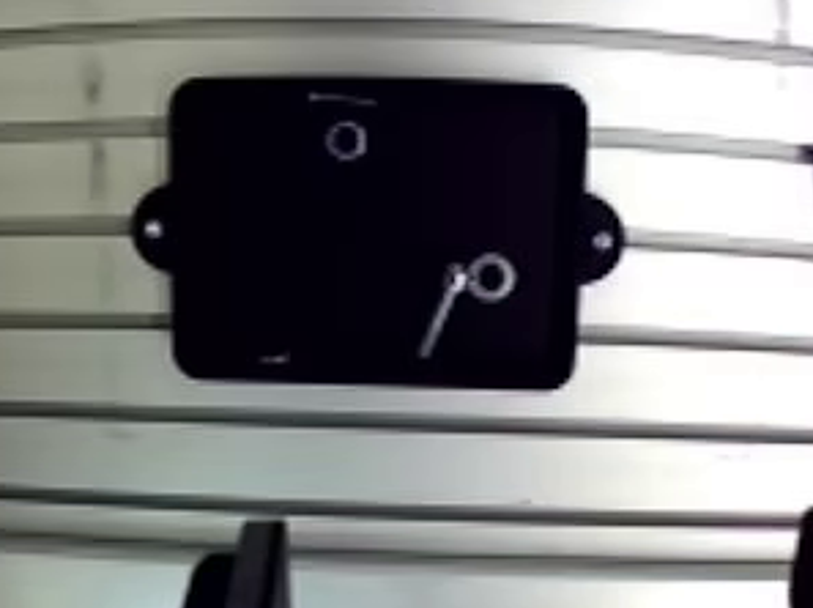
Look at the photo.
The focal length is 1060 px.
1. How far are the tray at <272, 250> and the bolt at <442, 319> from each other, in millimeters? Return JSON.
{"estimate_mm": 89}
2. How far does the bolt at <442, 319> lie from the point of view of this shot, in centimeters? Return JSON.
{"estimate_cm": 51.4}
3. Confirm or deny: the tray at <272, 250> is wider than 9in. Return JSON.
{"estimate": false}
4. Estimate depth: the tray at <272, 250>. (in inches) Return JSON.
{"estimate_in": 20.0}
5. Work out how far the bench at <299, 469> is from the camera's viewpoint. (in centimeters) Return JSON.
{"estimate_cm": 55.5}
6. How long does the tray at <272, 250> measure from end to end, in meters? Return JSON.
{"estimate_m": 0.244}
